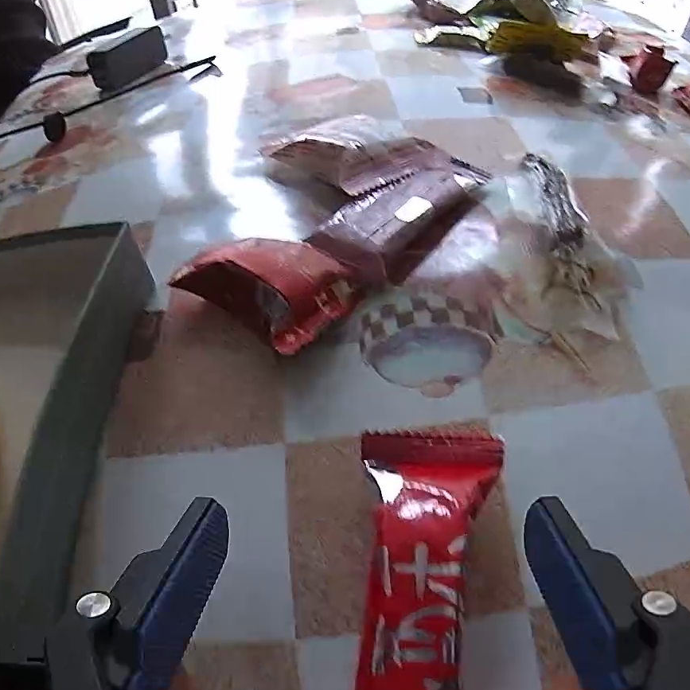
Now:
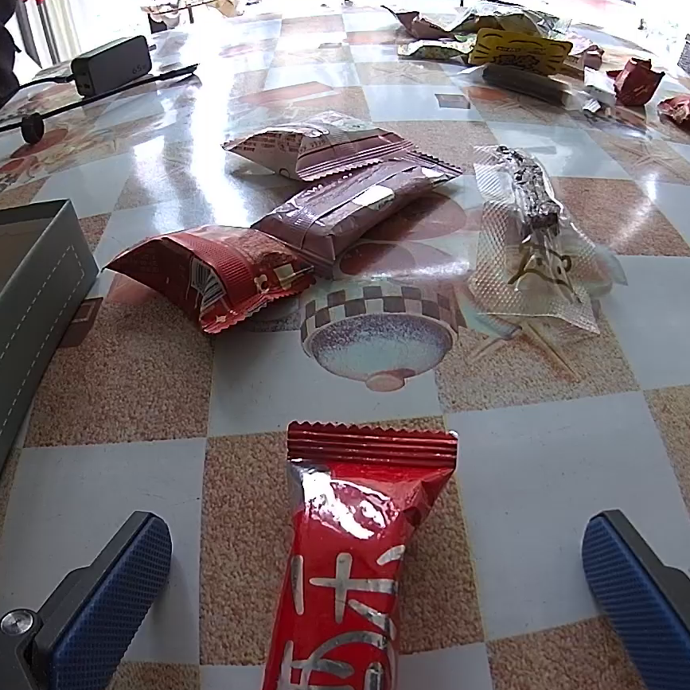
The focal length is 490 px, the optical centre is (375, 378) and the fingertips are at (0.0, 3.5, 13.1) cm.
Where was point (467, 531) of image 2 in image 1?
[510, 518]
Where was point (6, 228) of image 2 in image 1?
[60, 245]
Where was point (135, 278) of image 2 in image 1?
[197, 294]
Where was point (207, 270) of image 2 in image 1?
[273, 292]
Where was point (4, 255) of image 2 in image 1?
[57, 270]
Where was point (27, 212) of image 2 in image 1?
[83, 232]
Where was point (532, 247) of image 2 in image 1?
[559, 262]
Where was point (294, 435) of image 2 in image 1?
[368, 443]
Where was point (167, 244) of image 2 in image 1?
[230, 266]
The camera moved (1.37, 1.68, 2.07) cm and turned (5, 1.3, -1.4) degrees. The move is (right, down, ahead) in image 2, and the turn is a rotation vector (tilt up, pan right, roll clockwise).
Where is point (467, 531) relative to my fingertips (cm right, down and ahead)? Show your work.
Same point in image 1: (510, 518)
Lens distortion: small
Corrected for the turn = (510, 518) rotated by (-5, -1.3, 1.4) degrees = (498, 568)
Shift in y = 568 − 531 = 37 px
Pixels from centre = 568 − 378 = 190 px
Depth = (focal length × move down − pixels from centre × move ahead) ÷ shift = (490 × 1.68 − 190 × 2.07) ÷ 37 = (823.2 − 393.3) ÷ 37 = 429.9 ÷ 37 = 11.6 cm
Right of the camera ≈ 2.3 cm
Down from the camera ≈ 3.8 cm
Offset = (right, down, depth) − fingertips = (2.3, 3.8, 11.6) − (0.0, 3.5, 13.1) = (2.3, 0.3, -1.5) cm
Between the fingers? maybe
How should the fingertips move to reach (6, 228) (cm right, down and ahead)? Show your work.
Same point in image 1: (60, 245)
Lens distortion: too large to triangulate
Depth ≈ 15.1 cm
Right of the camera ≈ -15.0 cm
Down from the camera ≈ -6.1 cm
Offset = (right, down, depth) − fingertips = (-15.0, -6.1, 15.1) − (0.0, 3.5, 13.1) = (-15.0, -9.6, 2.0) cm
Between the fingers? no
